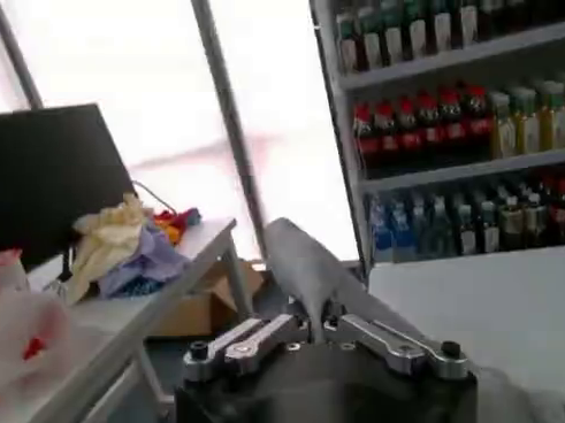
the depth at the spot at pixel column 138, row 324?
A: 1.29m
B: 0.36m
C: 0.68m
C
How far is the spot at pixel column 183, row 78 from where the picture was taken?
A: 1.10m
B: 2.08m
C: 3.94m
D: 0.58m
B
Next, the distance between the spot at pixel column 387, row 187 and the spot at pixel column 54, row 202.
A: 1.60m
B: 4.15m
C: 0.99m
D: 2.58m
C
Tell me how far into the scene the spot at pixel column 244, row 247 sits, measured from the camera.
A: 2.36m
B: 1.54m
A
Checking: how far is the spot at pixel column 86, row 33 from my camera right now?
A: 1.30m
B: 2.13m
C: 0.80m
B
